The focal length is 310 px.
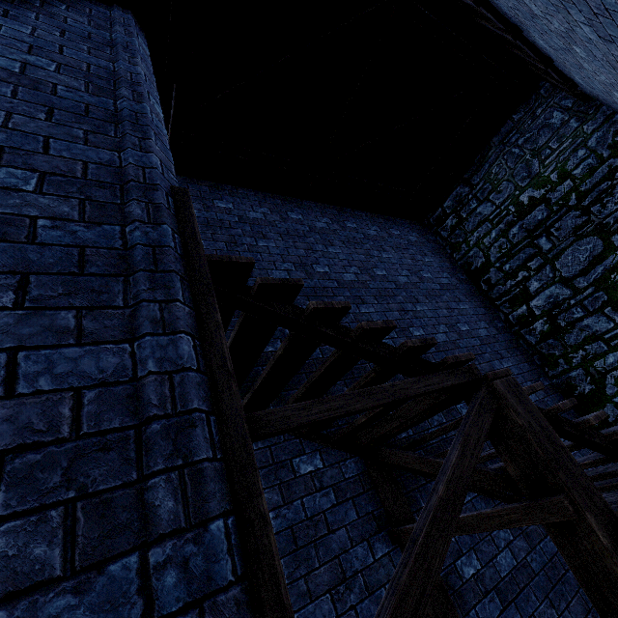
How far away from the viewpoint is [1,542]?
844 mm

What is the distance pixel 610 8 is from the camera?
2.20 metres

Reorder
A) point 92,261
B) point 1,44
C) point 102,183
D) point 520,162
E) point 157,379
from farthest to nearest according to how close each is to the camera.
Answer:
1. point 520,162
2. point 1,44
3. point 102,183
4. point 92,261
5. point 157,379

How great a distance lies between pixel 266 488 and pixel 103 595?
239 centimetres

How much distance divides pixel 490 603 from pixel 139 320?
4490mm

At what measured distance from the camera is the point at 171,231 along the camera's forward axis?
1812mm

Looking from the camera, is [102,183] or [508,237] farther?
[508,237]

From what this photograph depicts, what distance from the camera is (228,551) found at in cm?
102

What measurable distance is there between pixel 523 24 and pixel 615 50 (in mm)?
1895

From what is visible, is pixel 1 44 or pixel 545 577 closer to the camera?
pixel 1 44

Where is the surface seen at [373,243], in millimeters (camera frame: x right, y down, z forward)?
(1477, -1500, 7109)

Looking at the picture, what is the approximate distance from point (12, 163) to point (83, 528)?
6.04 feet

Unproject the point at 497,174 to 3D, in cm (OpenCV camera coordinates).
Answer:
(460, -328, 754)

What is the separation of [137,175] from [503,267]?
26.3 feet

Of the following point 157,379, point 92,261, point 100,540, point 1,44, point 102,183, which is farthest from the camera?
point 1,44

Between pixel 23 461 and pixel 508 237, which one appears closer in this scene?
pixel 23 461

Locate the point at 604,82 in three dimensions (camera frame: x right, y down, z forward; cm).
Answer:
(409, -313, 427)

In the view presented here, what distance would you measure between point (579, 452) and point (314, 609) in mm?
5654

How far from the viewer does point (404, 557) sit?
55.7 inches

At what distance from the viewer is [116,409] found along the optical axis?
115 centimetres

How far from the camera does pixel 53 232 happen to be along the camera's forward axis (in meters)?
1.50

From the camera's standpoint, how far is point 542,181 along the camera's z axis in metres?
6.77

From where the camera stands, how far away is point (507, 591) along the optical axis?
3432 mm
